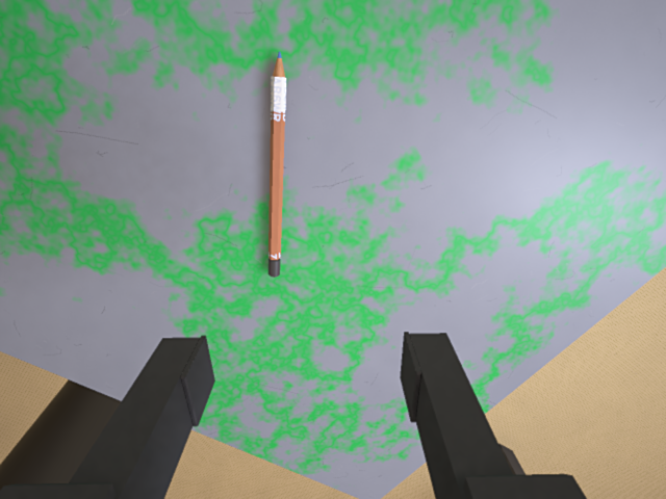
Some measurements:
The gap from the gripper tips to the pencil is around eleven centimetres.
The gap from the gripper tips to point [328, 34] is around sixteen centimetres.
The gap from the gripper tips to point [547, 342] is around twenty-four centimetres.
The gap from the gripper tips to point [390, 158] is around thirteen centimetres.
